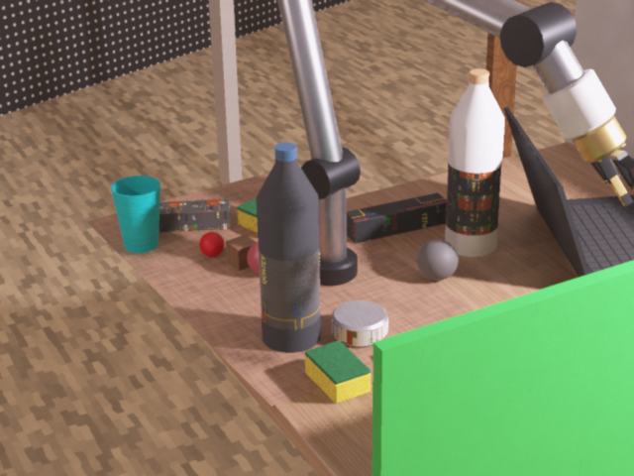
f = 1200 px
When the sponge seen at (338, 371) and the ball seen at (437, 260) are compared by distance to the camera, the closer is the sponge.
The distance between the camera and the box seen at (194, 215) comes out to 2.11 m.
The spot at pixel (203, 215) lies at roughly 2.11 m from the camera.
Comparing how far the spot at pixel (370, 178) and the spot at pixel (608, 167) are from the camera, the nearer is the spot at pixel (608, 167).
